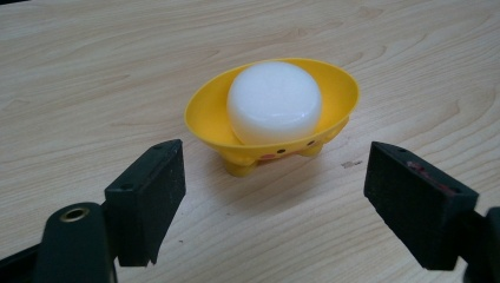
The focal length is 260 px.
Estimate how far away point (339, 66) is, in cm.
28.0
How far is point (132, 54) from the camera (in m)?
0.28
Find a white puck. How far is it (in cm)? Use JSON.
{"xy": [274, 100], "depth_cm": 16.8}
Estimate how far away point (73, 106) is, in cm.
23.9
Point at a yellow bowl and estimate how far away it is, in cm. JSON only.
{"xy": [203, 116], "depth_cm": 18.8}
